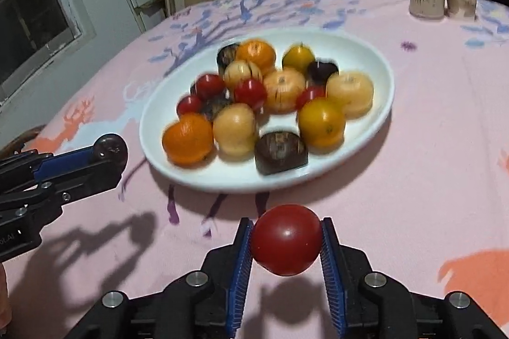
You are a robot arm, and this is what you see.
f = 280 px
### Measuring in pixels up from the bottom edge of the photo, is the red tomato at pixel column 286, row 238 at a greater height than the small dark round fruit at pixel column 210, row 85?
no

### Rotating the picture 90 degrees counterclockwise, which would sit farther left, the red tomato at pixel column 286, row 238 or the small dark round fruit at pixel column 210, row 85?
the small dark round fruit

